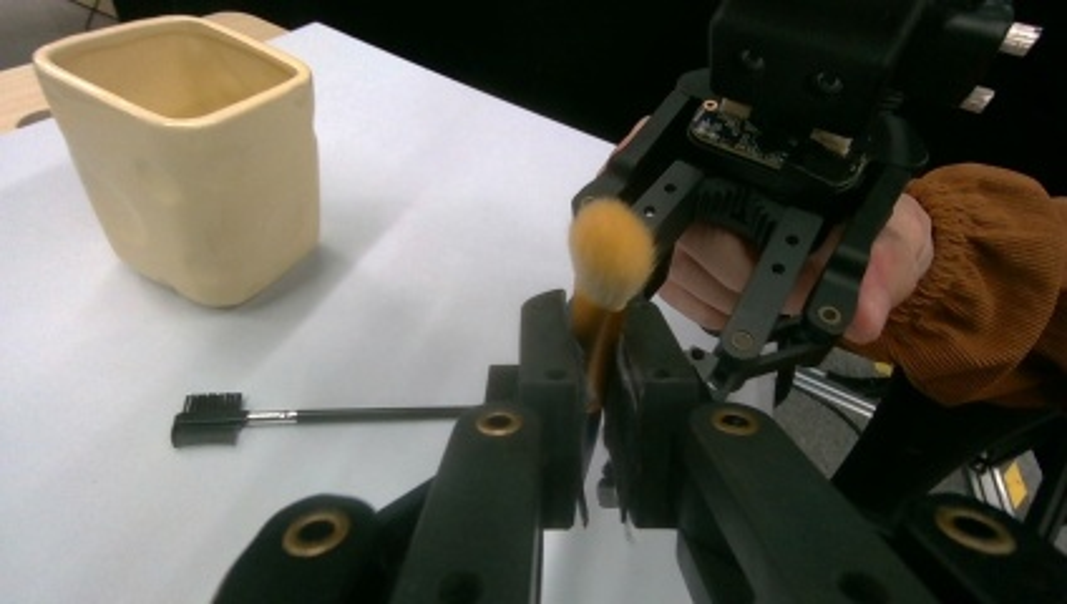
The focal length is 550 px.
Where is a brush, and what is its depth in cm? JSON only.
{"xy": [212, 419], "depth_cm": 23.7}
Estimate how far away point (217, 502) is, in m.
0.219
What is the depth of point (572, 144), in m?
0.490
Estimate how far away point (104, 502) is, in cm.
20.9
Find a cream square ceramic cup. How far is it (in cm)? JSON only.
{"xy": [182, 104], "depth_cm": 27.9}
